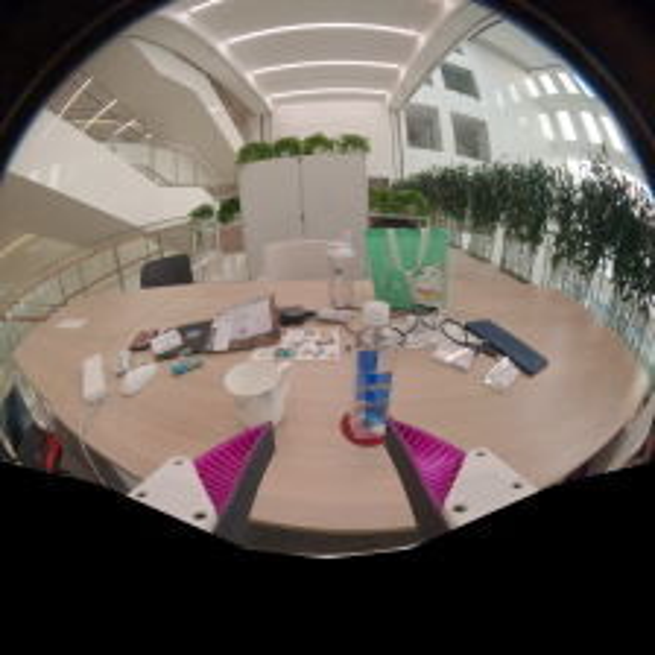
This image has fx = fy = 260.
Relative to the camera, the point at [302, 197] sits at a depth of 2.81 m.
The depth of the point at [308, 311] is 0.78 m.
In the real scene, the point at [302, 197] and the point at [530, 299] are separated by 2.69 m, point to point.
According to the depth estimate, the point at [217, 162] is 5.18 m from the camera.
